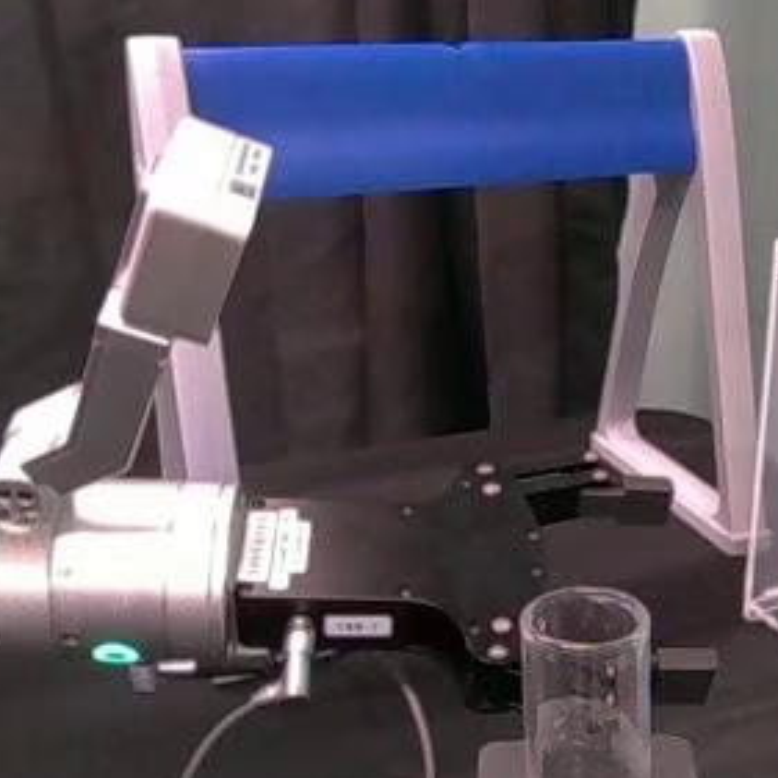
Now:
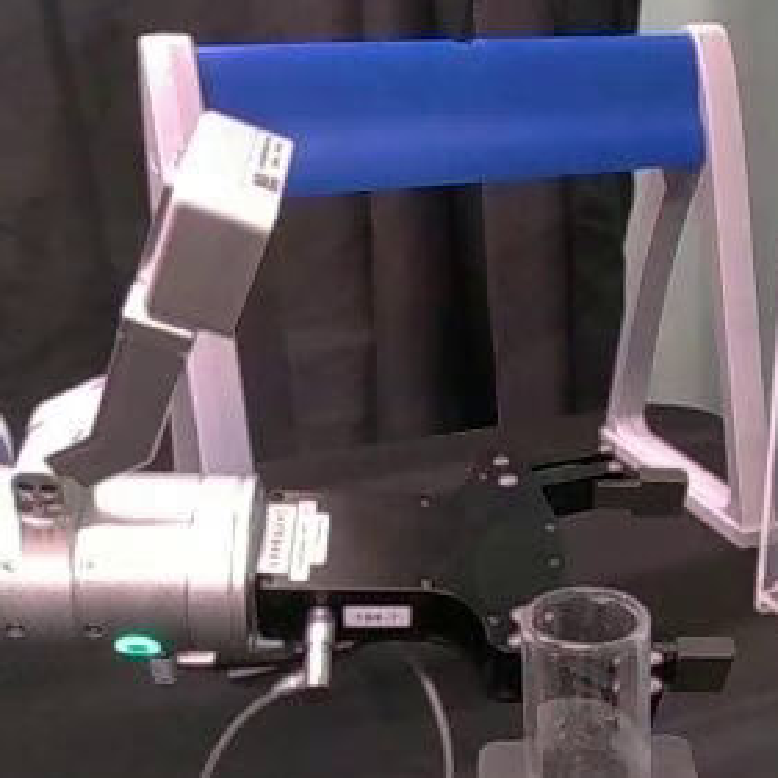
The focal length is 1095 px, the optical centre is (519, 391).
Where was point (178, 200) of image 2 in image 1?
[153, 207]
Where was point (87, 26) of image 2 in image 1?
[80, 26]
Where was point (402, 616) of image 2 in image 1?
[383, 625]
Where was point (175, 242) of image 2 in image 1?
[150, 249]
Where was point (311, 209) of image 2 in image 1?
[303, 211]
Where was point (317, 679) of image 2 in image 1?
[295, 689]
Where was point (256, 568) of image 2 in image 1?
[235, 577]
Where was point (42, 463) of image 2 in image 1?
[19, 470]
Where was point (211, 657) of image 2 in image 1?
[191, 665]
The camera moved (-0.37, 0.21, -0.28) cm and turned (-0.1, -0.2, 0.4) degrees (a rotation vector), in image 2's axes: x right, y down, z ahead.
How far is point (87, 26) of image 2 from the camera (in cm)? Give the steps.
Same point in image 1: (80, 26)
Lens distortion: small
Without the rotation = (80, 26) rotated by (0.1, 0.2, -0.4) degrees = (82, 27)
Parallax in x = 82 - 87 = -5 px, too small to triangulate
Depth by eye ≈ 107.6 cm
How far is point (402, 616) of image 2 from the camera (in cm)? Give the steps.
Same point in image 1: (383, 625)
Lens distortion: small
Without the rotation = (383, 625) rotated by (0.1, 0.2, -0.4) degrees = (389, 624)
Parallax in x = 389 - 402 = -13 px
Pixels from centre = 389 - 519 = -130 px
Depth = (focal length · move right - pixels from centre · move ahead) / parallax = (1095 · (-0.37) - (-130) · (-0.28)) / (-13) = (-405.15 - 36.4) / (-13) = -441.55 / (-13) = 34.0 cm
